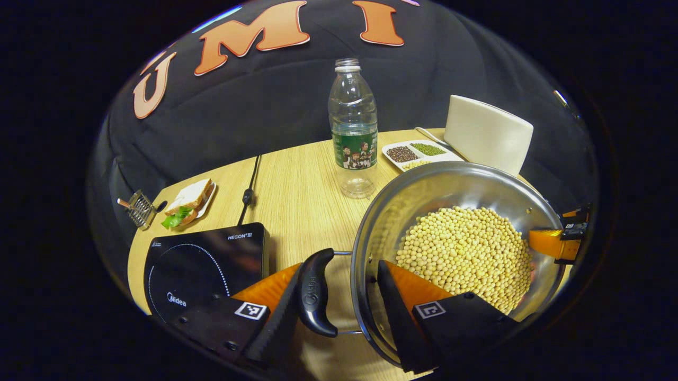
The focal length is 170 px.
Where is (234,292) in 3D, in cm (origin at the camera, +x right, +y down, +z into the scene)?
(-9.3, 10.3, 10.5)

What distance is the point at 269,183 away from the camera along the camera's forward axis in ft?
1.101

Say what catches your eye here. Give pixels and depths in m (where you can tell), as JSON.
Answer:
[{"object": "sandwich", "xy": [187, 200]}, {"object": "black induction cooktop", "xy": [201, 265]}, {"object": "steel pot", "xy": [439, 193], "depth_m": 0.191}, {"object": "clear plastic bottle", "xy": [354, 132]}]

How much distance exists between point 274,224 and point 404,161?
0.267 m

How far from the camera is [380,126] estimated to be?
0.512 m

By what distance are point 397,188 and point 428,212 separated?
0.078 meters

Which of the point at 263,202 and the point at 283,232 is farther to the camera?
the point at 263,202

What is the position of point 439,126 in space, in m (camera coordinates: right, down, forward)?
(0.397, -0.291, 0.527)

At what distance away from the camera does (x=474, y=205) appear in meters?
0.185

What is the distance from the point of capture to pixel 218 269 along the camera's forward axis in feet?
0.414

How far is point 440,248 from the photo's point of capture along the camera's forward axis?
159 millimetres

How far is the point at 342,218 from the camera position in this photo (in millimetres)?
238

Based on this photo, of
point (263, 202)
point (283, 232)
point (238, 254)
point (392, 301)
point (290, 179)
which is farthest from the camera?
point (290, 179)

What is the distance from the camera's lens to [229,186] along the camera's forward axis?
13.91 inches

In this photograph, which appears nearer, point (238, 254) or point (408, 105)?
point (238, 254)

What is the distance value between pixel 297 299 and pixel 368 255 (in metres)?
0.067

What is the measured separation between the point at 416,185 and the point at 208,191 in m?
0.412

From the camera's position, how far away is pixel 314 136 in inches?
20.94
